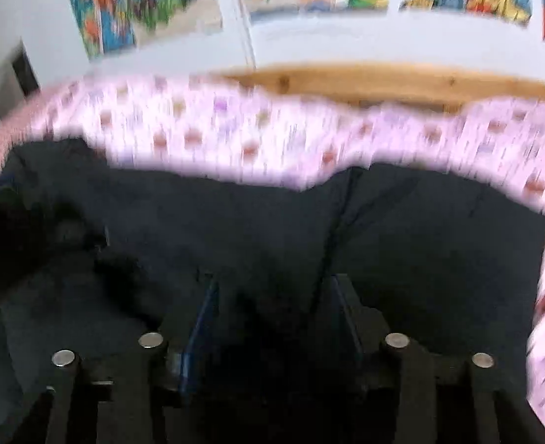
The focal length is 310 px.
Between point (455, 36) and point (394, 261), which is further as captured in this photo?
point (455, 36)

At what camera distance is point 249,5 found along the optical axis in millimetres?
458

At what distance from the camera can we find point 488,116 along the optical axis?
0.252 meters

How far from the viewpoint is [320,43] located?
18.46 inches

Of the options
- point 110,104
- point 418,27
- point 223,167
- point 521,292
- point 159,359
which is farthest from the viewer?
point 418,27

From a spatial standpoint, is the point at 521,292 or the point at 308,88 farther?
the point at 308,88

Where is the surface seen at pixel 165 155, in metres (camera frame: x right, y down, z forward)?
(-0.114, -0.070, 0.305)

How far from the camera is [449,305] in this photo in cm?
12.2

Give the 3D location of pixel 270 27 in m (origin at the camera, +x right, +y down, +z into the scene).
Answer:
(-0.003, -0.355, 0.479)

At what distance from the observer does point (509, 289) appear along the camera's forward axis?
114 millimetres

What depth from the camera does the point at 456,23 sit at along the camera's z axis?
13.45 inches

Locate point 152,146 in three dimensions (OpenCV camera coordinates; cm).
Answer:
(-13.2, -8.1, 30.9)

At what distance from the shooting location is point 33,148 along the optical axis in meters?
0.250

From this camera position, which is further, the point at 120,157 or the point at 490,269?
the point at 120,157

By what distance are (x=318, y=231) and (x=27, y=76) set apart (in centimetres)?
137.4

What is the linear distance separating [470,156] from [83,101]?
45.1cm

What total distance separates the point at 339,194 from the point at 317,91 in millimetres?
351

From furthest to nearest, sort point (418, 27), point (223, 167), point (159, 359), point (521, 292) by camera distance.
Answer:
point (418, 27) > point (223, 167) > point (521, 292) > point (159, 359)

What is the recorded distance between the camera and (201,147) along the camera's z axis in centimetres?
30.2

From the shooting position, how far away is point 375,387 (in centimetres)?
6.6

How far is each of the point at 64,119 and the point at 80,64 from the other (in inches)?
24.88

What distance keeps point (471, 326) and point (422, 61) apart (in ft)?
1.515

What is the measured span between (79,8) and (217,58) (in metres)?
0.494
